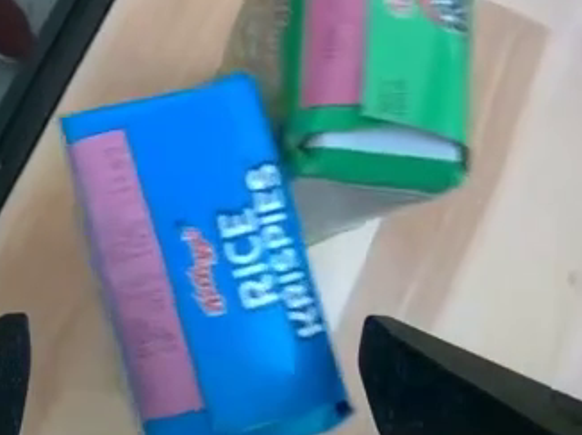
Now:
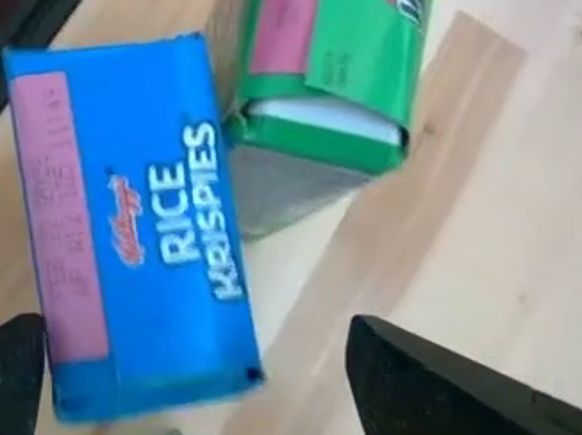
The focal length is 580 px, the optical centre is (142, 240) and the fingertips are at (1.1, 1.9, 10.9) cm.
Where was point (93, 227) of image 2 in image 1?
[172, 281]
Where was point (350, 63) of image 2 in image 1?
[405, 89]
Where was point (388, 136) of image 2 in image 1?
[447, 154]
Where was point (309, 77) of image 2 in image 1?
[366, 107]
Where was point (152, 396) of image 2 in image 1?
out of view
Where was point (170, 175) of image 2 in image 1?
[240, 221]
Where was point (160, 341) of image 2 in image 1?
[250, 387]
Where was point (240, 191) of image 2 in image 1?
[303, 219]
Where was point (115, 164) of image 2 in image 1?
[185, 217]
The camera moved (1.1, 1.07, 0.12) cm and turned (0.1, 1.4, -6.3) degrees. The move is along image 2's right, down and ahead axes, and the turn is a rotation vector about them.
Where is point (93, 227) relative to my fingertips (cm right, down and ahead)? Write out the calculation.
In image 1: (172, 281)
Lens distortion: small
Without the rotation = (172, 281) rotated by (-0.1, -1.4, 6.3) degrees = (153, 284)
Parallax in x = 153 − 93 = 60 px
Pixels from centre = 153 − 142 = 11 px
Depth = (focal length × move right − pixels from centre × move ahead) ÷ parallax = (580 × 1.1 − 11 × 0.12) ÷ 60 = (638 − 1.32) ÷ 60 = 636.68 ÷ 60 = 10.6 cm
Right of the camera = (x − centre x) × depth ÷ focal length = (93 − 142) × 10.6 ÷ 580 = -0.9 cm
Down from the camera = (y − centre y) × depth ÷ focal length = (227 − 240) × 10.6 ÷ 580 = -0.2 cm
Offset = (right, down, depth) − fingertips = (-0.9, -0.2, 10.6) − (1.1, 1.9, 10.9) = (-2.0, -2.1, -0.3) cm
Between the fingers? no
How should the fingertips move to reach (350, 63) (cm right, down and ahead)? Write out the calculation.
In image 1: (405, 89)
Lens distortion: small
Without the rotation = (405, 89) rotated by (-0.1, -1.4, 6.3) degrees = (403, 120)
Parallax in y = 120 − 63 = 57 px
Pixels from centre = 120 − 240 = -120 px
Depth = (focal length × move down − pixels from centre × move ahead) ÷ parallax = (580 × 1.07 − (-120) × 0.12) ÷ 57 = (620.6 − (-14.4)) ÷ 57 = 635 ÷ 57 = 11.1 cm
Right of the camera = (x − centre x) × depth ÷ focal length = (350 − 142) × 11.1 ÷ 580 = 4.0 cm
Down from the camera = (y − centre y) × depth ÷ focal length = (63 − 240) × 11.1 ÷ 580 = -3.4 cm
Offset = (right, down, depth) − fingertips = (4.0, -3.4, 11.1) − (1.1, 1.9, 10.9) = (2.9, -5.3, 0.2) cm
Between the fingers? no
